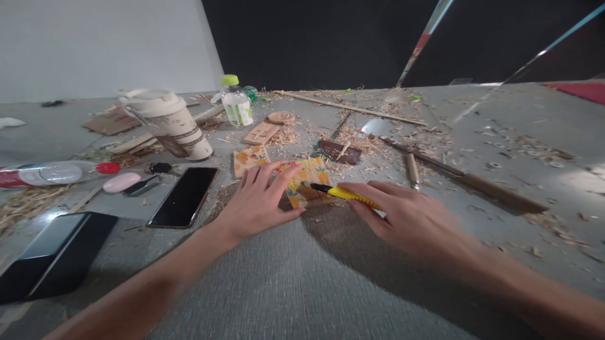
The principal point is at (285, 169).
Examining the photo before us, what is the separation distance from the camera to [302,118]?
0.501m

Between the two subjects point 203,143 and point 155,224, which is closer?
point 155,224

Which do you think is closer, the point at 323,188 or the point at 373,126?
the point at 323,188

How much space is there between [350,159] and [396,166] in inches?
4.06

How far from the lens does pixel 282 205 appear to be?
0.285 m

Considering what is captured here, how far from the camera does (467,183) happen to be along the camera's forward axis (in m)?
0.305

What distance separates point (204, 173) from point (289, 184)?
9.07 inches

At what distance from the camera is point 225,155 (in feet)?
1.257

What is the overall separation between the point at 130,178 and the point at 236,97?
347 mm

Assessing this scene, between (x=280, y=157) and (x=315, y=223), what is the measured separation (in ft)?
0.690

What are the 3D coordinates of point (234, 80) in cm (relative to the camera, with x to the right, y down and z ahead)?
(-12.1, -28.0, 35.1)

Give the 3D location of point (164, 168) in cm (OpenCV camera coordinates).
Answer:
(-29.3, -0.3, 36.1)

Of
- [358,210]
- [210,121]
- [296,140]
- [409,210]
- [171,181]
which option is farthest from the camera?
[210,121]

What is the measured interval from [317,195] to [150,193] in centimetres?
34.6

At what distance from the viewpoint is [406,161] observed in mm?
352

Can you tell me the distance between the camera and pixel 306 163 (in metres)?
0.272

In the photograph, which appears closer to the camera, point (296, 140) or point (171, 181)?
point (171, 181)

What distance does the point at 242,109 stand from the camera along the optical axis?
1.314ft

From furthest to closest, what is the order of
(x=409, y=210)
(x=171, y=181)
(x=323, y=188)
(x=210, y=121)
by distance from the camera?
(x=210, y=121) > (x=171, y=181) > (x=323, y=188) > (x=409, y=210)

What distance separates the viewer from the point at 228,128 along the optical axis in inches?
18.71

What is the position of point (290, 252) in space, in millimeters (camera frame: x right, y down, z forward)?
(8, 168, 227)

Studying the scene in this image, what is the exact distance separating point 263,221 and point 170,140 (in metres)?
0.267

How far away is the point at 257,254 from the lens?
22.7cm
